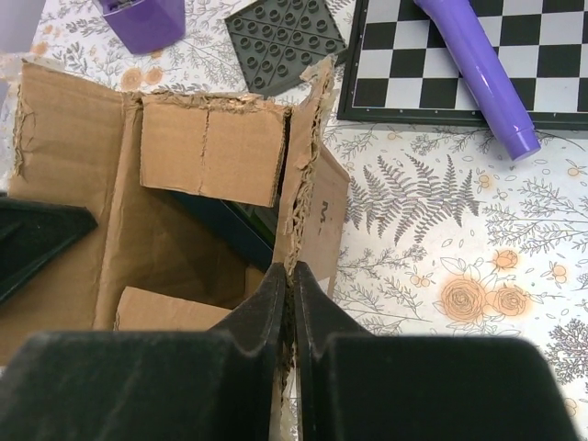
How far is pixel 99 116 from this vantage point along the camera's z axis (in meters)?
0.201

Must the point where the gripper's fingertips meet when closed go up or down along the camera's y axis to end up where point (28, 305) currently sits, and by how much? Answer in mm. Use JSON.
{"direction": "down", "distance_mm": 23}

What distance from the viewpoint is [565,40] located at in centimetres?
34.9

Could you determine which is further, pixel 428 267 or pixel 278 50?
pixel 278 50

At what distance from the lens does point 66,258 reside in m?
0.194

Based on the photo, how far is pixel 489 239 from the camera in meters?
0.354

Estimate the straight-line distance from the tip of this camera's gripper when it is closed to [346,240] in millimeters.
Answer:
252

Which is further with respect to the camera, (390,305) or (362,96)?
(362,96)

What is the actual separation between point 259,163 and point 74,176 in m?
0.100

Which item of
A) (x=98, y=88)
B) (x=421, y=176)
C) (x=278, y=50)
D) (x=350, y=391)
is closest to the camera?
(x=350, y=391)

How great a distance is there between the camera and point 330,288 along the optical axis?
354 mm

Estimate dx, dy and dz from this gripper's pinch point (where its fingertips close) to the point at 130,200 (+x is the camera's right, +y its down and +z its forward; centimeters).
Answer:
(-9.7, -3.3, 6.7)

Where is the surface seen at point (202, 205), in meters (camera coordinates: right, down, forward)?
(-0.060, -0.013, 0.238)

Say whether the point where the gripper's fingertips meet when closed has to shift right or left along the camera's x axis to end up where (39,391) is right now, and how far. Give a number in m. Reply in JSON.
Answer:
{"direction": "left", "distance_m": 0.021}

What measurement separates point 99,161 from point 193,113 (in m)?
0.059

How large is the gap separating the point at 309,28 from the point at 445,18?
16.1cm

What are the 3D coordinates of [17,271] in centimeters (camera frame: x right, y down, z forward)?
(-13.4, 2.3, 17.3)

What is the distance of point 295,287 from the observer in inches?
4.64

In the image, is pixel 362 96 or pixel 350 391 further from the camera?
pixel 362 96

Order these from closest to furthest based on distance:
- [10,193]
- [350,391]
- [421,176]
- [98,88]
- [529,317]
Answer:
1. [350,391]
2. [10,193]
3. [98,88]
4. [529,317]
5. [421,176]

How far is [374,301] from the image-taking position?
1.229 ft

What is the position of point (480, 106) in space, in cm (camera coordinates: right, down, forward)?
(18.0, -11.5, 34.7)

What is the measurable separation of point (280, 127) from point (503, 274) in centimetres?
27.7

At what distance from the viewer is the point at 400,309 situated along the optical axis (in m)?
0.366

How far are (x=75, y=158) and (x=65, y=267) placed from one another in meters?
0.059

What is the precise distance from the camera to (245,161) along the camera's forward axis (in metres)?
0.199

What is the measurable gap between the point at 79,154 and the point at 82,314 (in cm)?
8.9
